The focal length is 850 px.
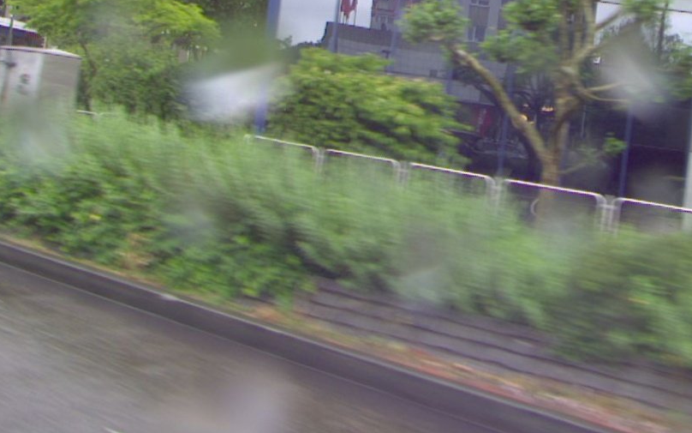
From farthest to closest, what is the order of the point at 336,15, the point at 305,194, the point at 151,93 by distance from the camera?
the point at 336,15
the point at 151,93
the point at 305,194

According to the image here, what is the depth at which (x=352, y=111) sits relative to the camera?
485 inches

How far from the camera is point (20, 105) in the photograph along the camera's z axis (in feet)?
34.9

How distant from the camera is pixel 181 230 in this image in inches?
274

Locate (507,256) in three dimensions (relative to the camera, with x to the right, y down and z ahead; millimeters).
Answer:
(1155, 277, 5969)

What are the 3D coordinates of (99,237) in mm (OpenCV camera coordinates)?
(-2034, 148, 7438)

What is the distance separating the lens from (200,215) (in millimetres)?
7029

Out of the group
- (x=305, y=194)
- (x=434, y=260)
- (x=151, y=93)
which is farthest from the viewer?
(x=151, y=93)

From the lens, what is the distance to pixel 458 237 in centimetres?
620

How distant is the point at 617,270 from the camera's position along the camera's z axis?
520 cm

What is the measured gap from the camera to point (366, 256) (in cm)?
622

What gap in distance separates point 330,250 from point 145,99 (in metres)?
11.3

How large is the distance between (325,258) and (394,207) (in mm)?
663

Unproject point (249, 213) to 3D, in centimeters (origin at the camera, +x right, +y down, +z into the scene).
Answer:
(-73, -3, 677)

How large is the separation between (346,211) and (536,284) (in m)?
1.51

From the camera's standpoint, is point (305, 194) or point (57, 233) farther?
point (57, 233)

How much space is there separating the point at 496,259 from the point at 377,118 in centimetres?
653

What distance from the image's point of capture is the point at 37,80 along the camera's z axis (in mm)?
10405

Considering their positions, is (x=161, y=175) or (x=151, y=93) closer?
(x=161, y=175)

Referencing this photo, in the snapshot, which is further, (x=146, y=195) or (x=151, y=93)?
(x=151, y=93)

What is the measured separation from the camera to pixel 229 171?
23.3 ft

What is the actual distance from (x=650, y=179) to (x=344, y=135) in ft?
28.9

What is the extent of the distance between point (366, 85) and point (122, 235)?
227 inches
